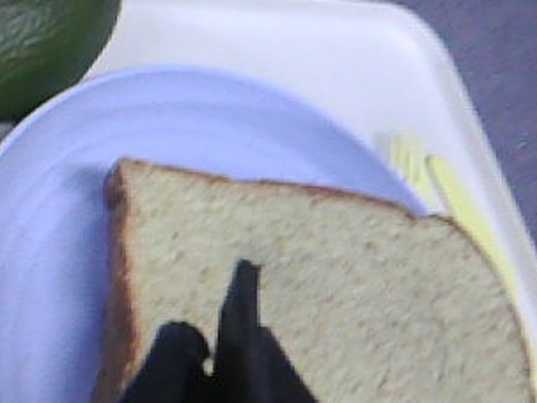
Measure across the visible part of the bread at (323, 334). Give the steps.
Physical span ≈ 14.4 cm
Edge pixels: (110, 274), (530, 392)
Span in the image = √((530 - 110)² + (392 - 274)²) = 436 px
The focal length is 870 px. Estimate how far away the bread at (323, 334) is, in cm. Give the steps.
Distance from the camera = focal length · physical span / span in the image = 870 · 14.4 / 436 = 28.7 cm
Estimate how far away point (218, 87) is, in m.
0.346
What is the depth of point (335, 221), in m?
0.292
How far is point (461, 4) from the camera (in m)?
0.510
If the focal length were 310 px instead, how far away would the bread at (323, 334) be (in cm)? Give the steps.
Distance from the camera = focal length · physical span / span in the image = 310 · 14.4 / 436 = 10.2 cm
